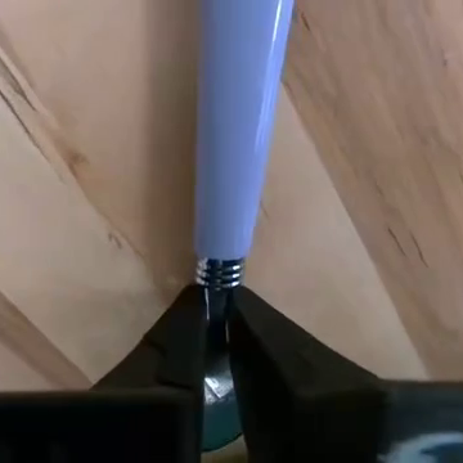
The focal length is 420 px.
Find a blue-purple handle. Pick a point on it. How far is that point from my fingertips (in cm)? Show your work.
Where the fingertips would meet: pixel (219, 303), depth ≈ 10.9 cm
Blue-purple handle: pixel (243, 36), depth ≈ 6.8 cm
Forward = object depth − fingertip depth = 6.8 − 10.9 = -4.1 cm
Right of the fingertips ≈ 0.0 cm
Down from the fingertips ≈ -5.1 cm
Distance = √(forward² + right² + down²) = √((-4.1)² + 0.0² + (-5.1)²) = 6.5 cm
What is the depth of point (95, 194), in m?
0.093
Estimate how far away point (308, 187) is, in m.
0.089
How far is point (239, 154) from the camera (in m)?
0.079
